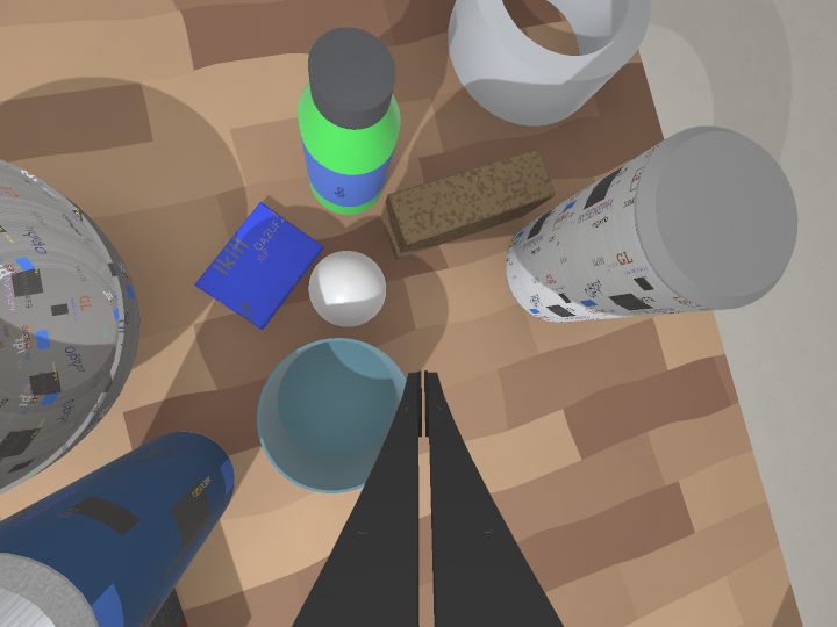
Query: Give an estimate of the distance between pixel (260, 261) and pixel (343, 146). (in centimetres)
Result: 8.9
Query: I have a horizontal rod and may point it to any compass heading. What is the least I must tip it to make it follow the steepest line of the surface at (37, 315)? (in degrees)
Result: 0
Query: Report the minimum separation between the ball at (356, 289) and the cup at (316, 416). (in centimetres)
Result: 0.6
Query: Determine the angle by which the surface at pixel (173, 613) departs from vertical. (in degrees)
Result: 0
